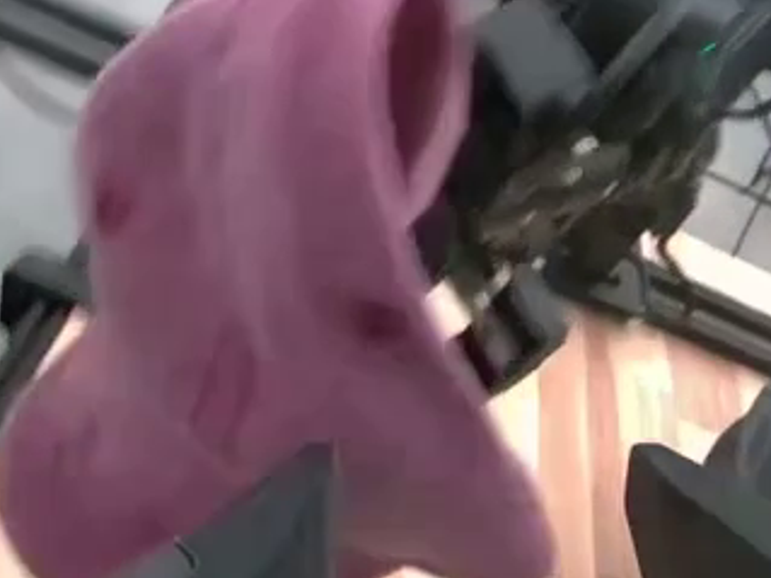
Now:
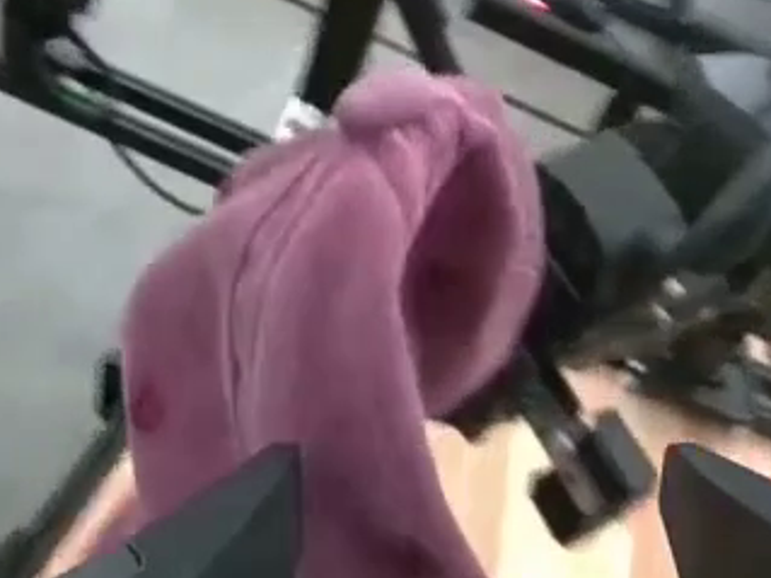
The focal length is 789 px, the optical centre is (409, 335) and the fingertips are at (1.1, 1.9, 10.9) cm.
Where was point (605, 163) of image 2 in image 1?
[522, 21]
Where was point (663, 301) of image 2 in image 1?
[573, 160]
